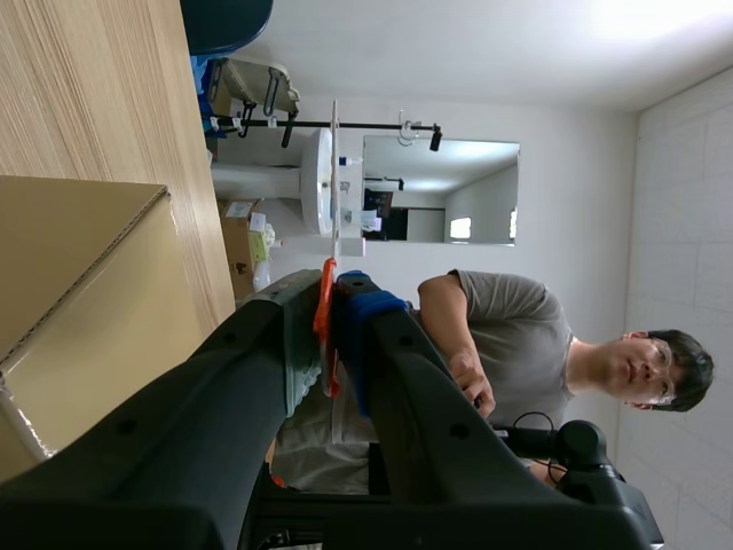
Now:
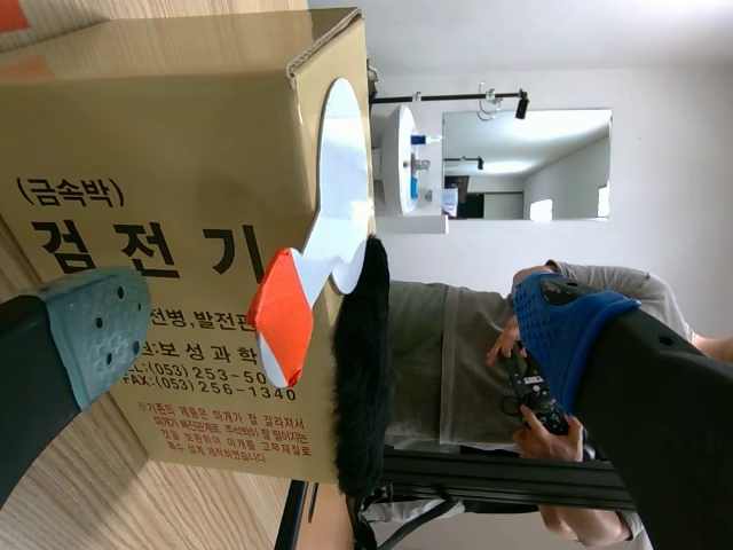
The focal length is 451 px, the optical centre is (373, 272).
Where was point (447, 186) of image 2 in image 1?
[367, 206]
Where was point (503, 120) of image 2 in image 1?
[422, 146]
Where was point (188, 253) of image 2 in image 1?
out of view
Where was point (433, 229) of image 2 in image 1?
[350, 252]
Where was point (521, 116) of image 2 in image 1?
[435, 148]
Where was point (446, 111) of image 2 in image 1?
[367, 134]
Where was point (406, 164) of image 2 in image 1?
[325, 185]
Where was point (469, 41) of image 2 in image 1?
[388, 70]
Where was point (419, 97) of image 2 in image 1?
[338, 124]
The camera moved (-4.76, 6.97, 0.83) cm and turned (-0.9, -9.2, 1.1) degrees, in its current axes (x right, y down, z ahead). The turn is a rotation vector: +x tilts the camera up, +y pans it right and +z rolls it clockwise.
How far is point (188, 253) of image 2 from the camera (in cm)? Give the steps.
Match in image 1: out of view, so can't triangulate
Depth by eye ≈ 13.3 cm
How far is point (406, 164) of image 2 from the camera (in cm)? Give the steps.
Match in image 1: (325, 185)
Lens distortion: small
With the camera's turn undone = (325, 185) rotated by (0.9, 9.2, -1.1) degrees = (396, 178)
Disparity in y = 178 - 164 = 14 px
Pixels from centre = 178 - 272 = -94 px
Depth = (focal length * move down - pixels from centre * move ahead) / disparity = (451 * 6.97 - (-94) * 0.83) / 14 = (3143.47 - (-78.02)) / 14 = 3221.49 / 14 = 230.1 cm
